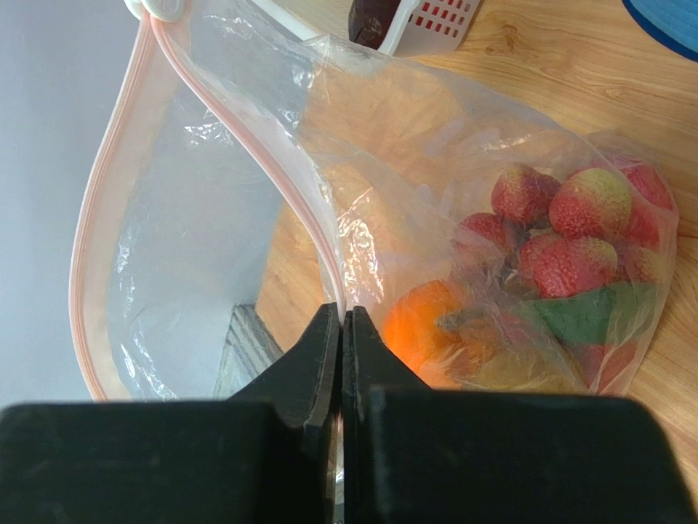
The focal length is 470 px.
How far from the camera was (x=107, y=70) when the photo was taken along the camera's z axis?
532mm

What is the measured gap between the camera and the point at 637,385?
1.008ft

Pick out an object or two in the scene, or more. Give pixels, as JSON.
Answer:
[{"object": "pinkish zipper", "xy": [247, 142]}, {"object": "orange fruit", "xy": [422, 322]}]

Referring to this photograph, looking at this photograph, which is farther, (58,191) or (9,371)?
(9,371)

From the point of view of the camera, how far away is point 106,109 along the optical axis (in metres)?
0.551

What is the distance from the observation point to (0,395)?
0.654m

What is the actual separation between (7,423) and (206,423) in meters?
0.015

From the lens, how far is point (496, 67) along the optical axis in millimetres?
386

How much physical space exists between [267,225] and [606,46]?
0.502 metres

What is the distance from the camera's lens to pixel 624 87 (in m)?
0.309

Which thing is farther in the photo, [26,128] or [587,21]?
[26,128]

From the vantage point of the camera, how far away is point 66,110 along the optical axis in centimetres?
53.0

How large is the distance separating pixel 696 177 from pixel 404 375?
282 mm

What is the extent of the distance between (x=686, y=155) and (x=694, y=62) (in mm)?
54

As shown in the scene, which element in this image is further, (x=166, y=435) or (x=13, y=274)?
(x=13, y=274)

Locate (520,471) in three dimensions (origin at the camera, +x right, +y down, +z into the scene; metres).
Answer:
(0.011, 0.014, 0.031)

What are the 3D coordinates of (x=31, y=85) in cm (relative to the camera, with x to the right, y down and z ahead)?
(-34.9, -19.4, 50.2)

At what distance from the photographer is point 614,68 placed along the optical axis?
31.3 centimetres
